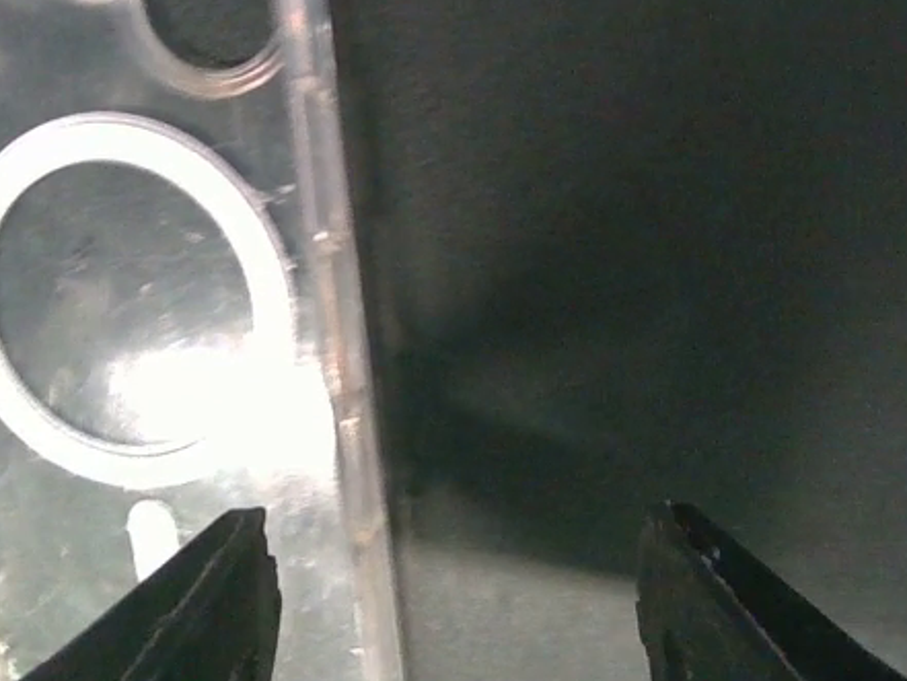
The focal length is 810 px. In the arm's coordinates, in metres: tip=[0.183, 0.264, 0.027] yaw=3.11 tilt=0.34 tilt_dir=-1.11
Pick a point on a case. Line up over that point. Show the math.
Case: pixel (95, 268)
Going straight down, the gripper lands at: (481, 483)
Error right in the picture ≈ -0.059 m
Error up in the picture ≈ 0.030 m
Picture right, in the arm's axes = (cos(yaw), sin(yaw)) = (cos(3.11), sin(3.11)) = (-1.000, 0.032)
Picture up, in the arm's axes = (-sin(yaw), cos(yaw)) = (-0.032, -1.000)
Move = error right · picture right + error up · picture up = -0.059 · (-1.000, 0.032) + 0.030 · (-0.032, -1.000) = (0.058, -0.032) m
Goal = tip + move = (0.183, 0.264) + (0.058, -0.032) = (0.241, 0.232) m
Length of the move = √(0.058² + (-0.032)²) = 0.066 m
Lined up before moving (within 0.02 m)? 0.066 ≥ 0.02, so no
